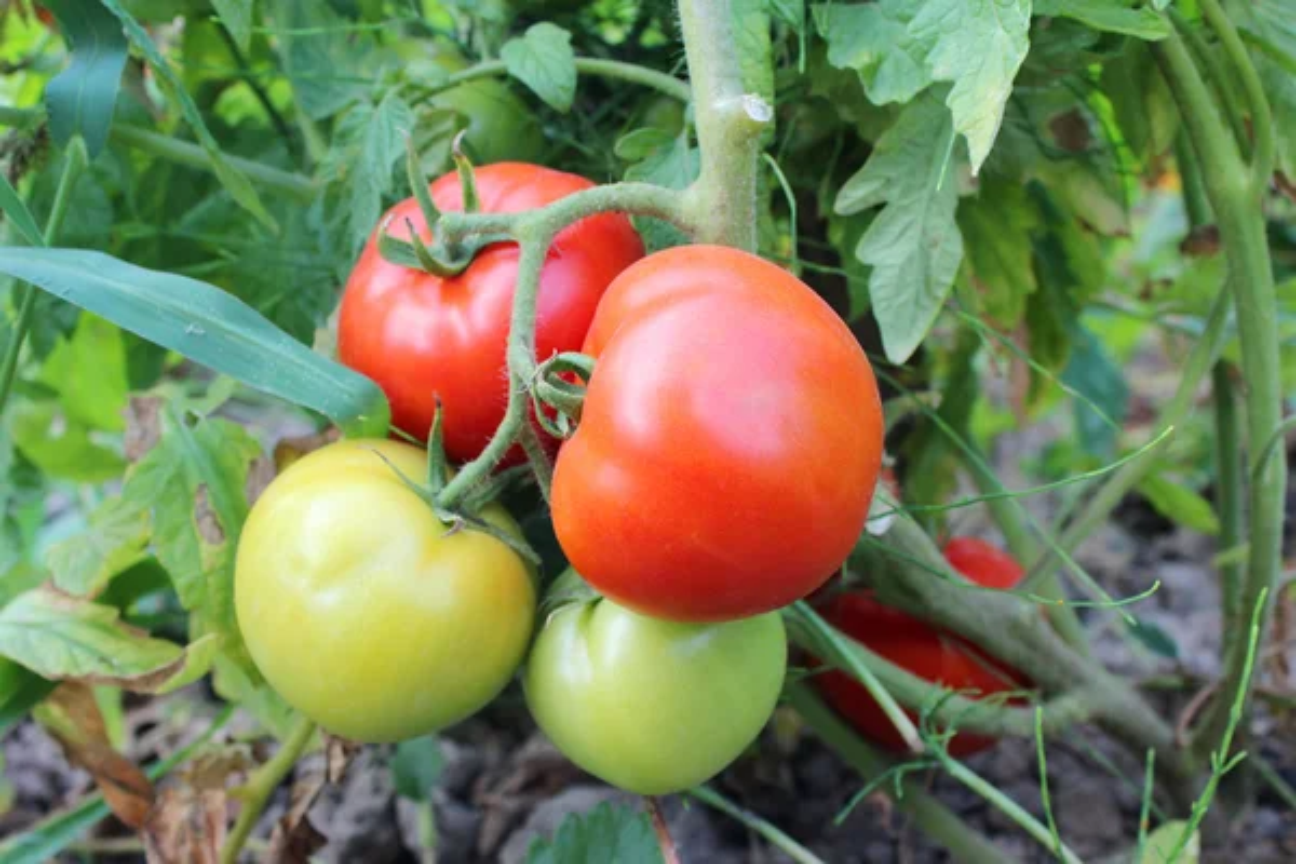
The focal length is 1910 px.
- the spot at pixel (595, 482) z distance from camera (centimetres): 41.5
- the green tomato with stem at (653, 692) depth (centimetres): 45.7
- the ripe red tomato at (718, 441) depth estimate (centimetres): 40.3
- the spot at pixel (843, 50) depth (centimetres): 49.5
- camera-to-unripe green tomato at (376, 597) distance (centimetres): 44.9
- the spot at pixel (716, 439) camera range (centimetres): 40.3
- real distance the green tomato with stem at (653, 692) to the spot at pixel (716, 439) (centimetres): 8.2
